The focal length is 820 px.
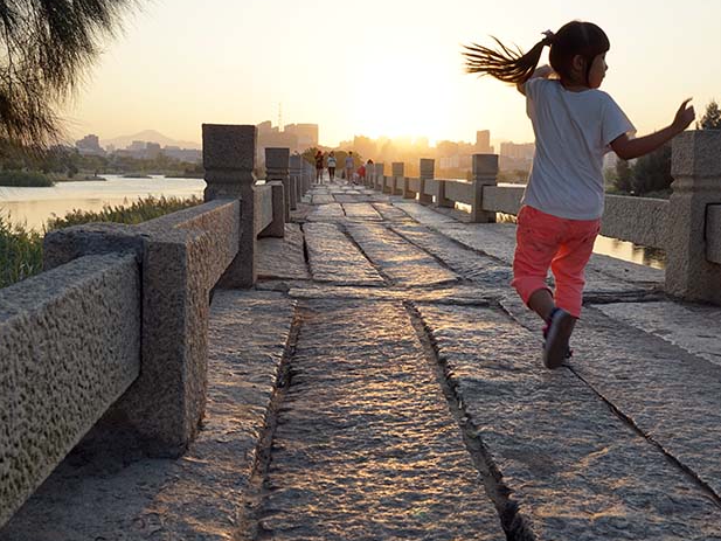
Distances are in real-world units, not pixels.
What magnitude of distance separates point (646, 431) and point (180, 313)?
161cm

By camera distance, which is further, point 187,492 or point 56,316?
point 187,492

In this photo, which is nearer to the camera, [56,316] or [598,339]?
[56,316]

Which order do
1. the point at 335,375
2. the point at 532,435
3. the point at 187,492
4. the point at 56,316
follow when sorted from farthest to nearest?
the point at 335,375, the point at 532,435, the point at 187,492, the point at 56,316

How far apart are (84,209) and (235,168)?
5897 mm

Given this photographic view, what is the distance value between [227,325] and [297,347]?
0.56m

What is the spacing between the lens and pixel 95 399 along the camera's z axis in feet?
6.95

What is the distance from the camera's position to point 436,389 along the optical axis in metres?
3.31

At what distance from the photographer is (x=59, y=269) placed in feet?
7.39

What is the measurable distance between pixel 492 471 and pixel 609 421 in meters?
0.69

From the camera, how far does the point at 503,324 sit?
187 inches

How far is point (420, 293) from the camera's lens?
586 cm

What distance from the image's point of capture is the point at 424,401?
3150 mm

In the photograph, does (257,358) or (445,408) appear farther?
(257,358)

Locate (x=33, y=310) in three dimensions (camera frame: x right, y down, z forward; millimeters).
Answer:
(-657, 82, 1718)

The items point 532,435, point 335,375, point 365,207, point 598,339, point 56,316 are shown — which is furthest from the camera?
point 365,207

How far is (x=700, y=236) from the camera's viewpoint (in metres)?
5.61

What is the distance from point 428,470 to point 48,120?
6.17m

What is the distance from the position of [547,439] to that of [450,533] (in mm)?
792

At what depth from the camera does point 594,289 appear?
6.05 meters

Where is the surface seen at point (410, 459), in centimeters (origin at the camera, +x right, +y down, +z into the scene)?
(16, 59, 253)

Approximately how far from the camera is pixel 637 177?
101 feet

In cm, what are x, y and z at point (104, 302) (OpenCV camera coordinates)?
(-66, 8, 220)
